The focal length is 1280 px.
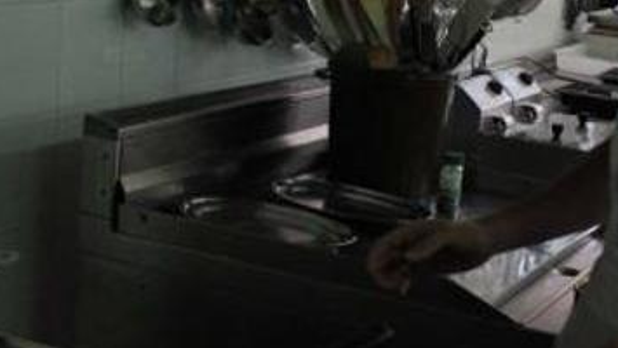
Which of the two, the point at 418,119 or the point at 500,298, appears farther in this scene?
the point at 418,119

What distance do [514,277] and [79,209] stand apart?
555 mm

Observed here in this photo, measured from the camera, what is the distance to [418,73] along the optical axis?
68.8 inches

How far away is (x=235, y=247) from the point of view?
1518mm

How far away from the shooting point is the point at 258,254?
4.93 ft

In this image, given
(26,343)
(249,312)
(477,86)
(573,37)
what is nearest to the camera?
(26,343)

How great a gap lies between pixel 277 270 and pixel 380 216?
0.25 meters

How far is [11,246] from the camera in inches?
62.7

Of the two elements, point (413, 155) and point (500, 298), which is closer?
point (500, 298)

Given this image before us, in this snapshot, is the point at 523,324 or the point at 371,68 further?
the point at 371,68

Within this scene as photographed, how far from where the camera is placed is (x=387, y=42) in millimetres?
1820

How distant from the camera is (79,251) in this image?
164 cm

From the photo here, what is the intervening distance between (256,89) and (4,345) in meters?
0.74

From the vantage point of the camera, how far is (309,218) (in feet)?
5.46

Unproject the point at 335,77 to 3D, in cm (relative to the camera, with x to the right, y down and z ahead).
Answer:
(4, -13, 178)

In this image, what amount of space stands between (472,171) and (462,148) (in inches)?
2.8

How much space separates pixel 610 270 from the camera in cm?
111

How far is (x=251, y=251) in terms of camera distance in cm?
151

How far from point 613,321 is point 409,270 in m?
0.22

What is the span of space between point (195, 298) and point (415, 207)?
0.35m

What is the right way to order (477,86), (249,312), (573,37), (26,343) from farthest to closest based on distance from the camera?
(573,37), (477,86), (249,312), (26,343)

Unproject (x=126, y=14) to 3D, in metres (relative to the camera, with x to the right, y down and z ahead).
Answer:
(-0.24, -0.21, 1.69)

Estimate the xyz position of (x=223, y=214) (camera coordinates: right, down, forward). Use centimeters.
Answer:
(-11, 5, 165)
